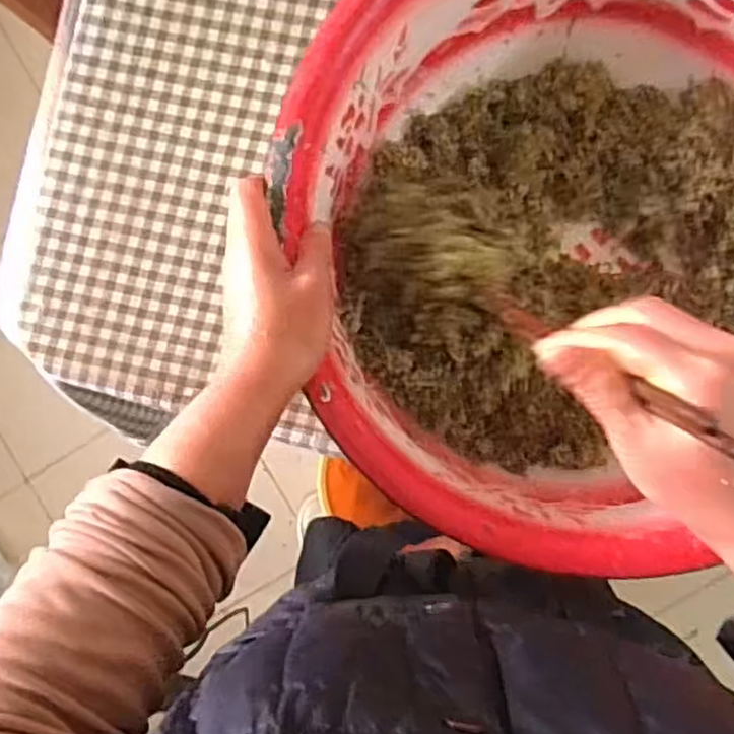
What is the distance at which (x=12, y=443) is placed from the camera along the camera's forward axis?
1.40 meters

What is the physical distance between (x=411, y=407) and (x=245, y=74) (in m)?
0.28

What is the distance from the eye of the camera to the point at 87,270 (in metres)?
0.57

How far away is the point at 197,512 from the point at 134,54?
391 millimetres

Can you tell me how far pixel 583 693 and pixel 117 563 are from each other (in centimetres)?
20.6

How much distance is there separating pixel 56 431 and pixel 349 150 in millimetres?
1114

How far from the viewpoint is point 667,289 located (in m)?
0.54

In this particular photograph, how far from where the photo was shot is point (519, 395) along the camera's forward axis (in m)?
0.49

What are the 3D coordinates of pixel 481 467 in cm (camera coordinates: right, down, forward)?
(7.8, 7.4, 50.8)

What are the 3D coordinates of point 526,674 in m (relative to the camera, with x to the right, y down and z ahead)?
(0.062, 0.123, 0.279)

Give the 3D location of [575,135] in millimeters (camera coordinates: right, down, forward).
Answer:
(142, -153, 541)

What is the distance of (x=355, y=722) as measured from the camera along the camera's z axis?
228 millimetres

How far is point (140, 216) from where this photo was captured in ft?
1.87

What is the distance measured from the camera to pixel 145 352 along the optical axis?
0.56 meters

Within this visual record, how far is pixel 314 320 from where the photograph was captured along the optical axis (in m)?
0.41

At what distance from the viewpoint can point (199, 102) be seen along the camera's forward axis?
0.58 m

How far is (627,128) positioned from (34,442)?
1.24 m
